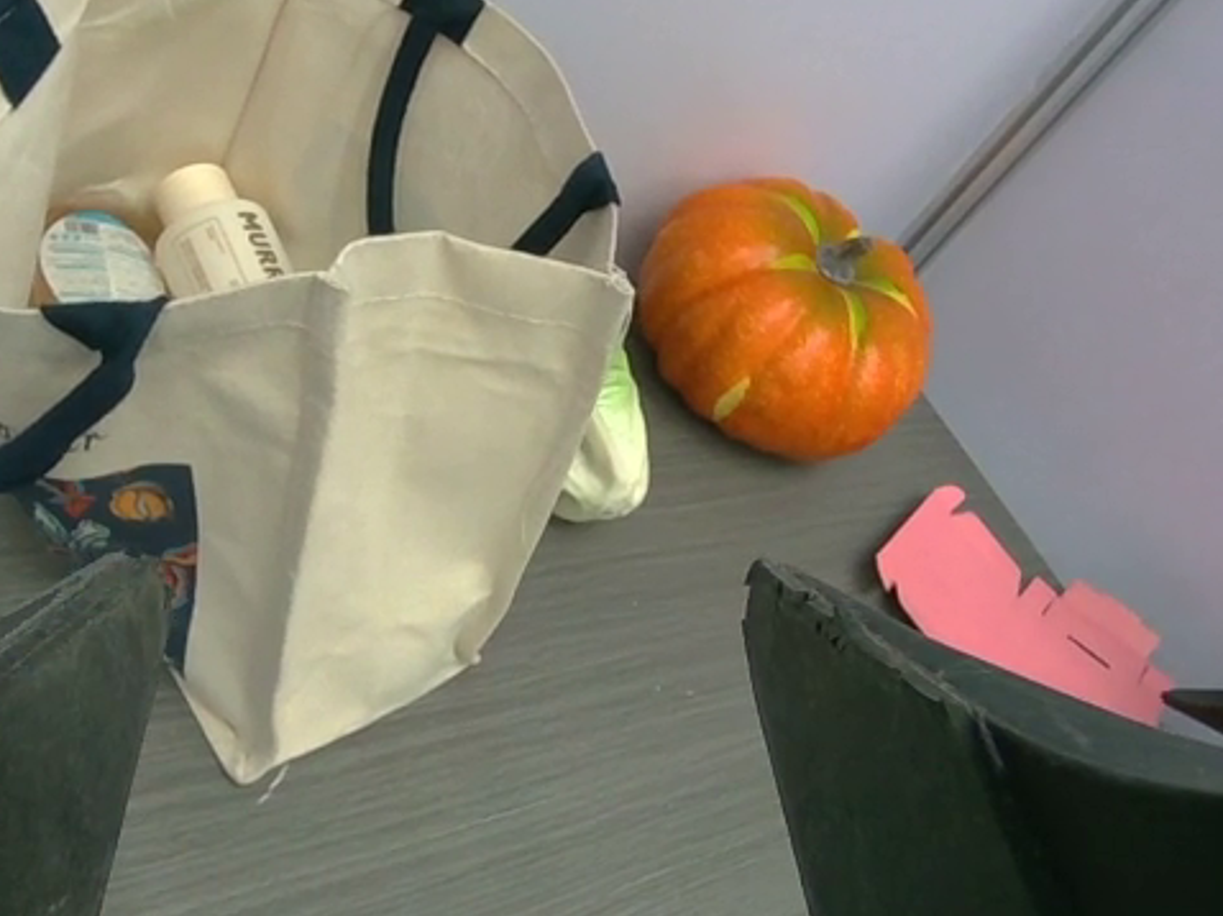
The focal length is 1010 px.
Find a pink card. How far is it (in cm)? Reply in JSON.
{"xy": [1073, 640], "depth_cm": 76.7}
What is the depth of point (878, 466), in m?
0.810
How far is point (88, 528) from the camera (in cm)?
41.5
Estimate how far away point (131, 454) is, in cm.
37.1
